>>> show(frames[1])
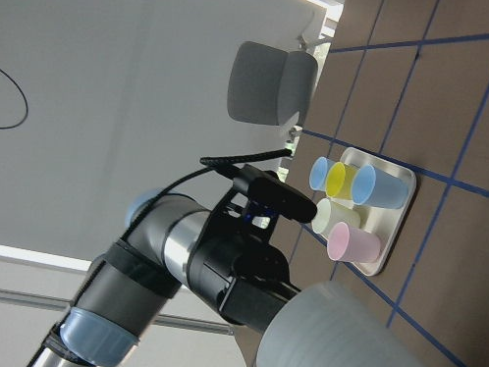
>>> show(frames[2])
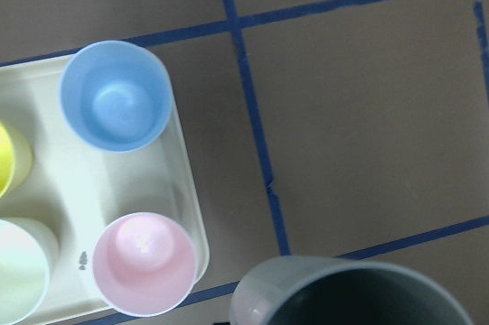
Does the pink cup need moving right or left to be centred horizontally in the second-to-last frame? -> left
